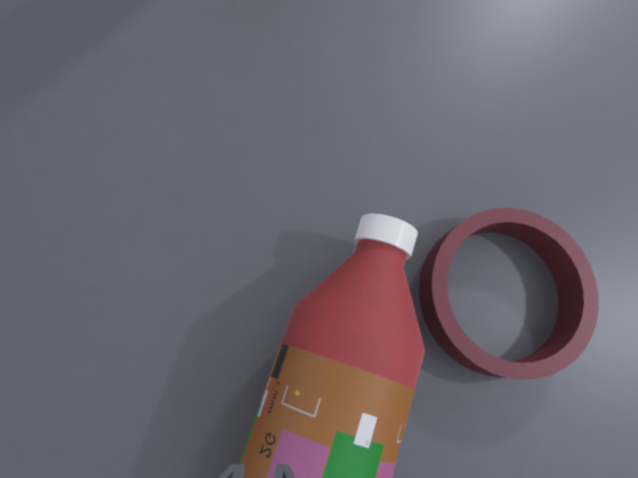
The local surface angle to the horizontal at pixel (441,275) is 0 degrees.
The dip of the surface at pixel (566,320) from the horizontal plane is 90 degrees.
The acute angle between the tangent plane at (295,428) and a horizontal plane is 30 degrees.
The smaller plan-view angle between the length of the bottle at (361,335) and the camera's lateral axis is 72 degrees.
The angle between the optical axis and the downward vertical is 14 degrees.
